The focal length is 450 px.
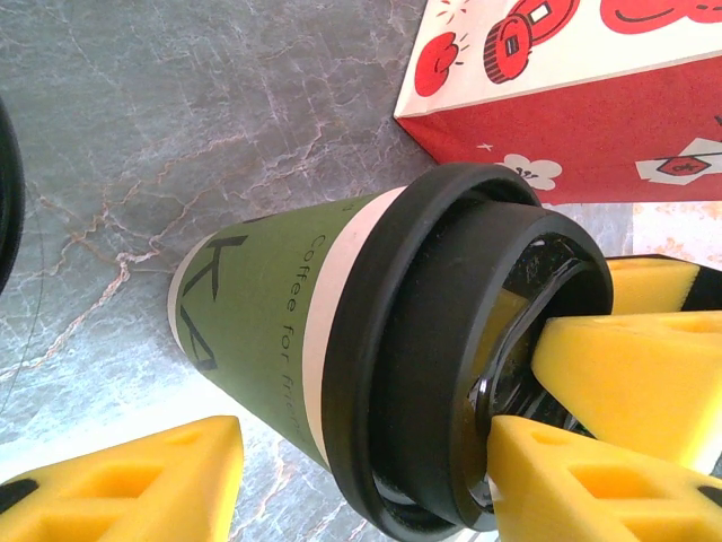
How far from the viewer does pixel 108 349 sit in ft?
0.49

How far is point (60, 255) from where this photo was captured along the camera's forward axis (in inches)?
5.45

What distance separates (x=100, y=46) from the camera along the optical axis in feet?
0.47

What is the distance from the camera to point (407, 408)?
0.08 m

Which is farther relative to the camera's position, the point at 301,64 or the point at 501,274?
the point at 301,64

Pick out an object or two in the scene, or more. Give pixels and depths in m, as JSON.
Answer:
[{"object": "coffee", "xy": [272, 328], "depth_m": 0.097}, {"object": "lid", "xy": [417, 361], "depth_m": 0.076}]

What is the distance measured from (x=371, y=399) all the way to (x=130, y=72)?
0.14m

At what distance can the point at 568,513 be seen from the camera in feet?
0.19

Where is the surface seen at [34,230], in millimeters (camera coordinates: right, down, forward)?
(-97, -12, 133)

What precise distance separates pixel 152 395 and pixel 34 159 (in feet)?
0.29

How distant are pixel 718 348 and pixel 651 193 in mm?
168

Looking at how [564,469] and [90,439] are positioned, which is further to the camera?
[90,439]

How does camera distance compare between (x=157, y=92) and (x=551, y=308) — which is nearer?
(x=551, y=308)

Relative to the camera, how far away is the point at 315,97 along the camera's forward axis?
0.21 m

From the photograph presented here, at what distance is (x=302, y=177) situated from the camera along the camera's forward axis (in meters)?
0.20

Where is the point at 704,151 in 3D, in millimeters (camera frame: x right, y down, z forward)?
(143, -49, 180)

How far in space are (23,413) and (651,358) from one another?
17.0 centimetres

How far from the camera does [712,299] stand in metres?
0.14
